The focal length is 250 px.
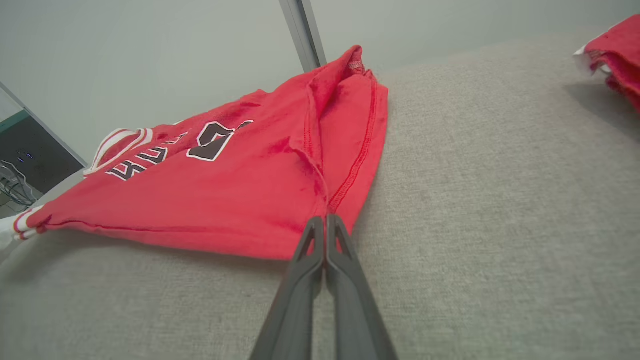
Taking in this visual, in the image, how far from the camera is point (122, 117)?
2.633 feet

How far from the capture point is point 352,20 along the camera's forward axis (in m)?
0.547

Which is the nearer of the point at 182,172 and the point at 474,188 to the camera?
the point at 474,188

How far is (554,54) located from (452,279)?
0.887 ft

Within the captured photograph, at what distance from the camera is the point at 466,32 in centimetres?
53.3

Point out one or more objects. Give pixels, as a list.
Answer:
- dark cabinet [30,150]

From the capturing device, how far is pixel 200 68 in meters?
0.664

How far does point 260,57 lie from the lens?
2.064ft

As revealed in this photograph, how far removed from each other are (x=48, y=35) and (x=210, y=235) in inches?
37.34

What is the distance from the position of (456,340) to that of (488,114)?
165mm

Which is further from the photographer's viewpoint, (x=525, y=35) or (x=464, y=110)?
(x=525, y=35)

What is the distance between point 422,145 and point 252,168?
134 millimetres

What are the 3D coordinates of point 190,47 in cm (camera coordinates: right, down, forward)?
(-33.0, -39.7, 62.8)

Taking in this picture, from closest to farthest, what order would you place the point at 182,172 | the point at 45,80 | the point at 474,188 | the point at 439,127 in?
the point at 474,188 → the point at 439,127 → the point at 182,172 → the point at 45,80

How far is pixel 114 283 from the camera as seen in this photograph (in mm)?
183

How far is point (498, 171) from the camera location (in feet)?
0.465

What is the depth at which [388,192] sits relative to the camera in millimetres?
156

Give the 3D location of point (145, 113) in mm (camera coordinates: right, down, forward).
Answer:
(-556, -280, 784)
